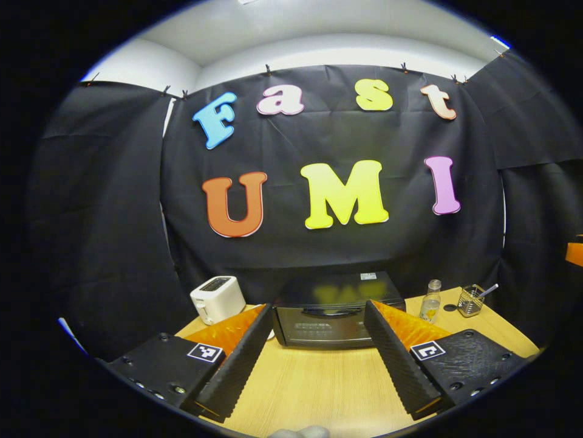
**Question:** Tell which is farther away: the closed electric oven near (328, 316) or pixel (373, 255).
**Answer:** pixel (373, 255)

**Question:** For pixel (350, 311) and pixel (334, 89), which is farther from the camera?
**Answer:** pixel (334, 89)

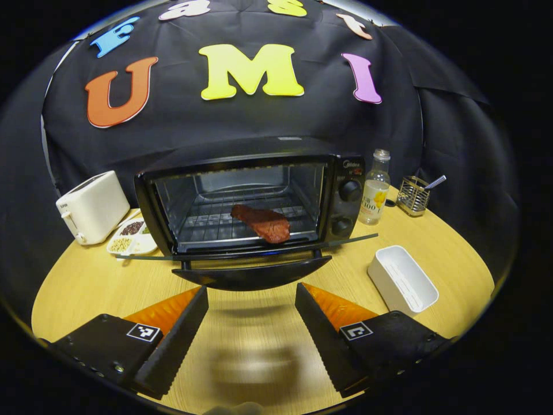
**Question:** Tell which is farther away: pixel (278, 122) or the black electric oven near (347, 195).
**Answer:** pixel (278, 122)

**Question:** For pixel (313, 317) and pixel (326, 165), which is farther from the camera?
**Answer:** pixel (326, 165)

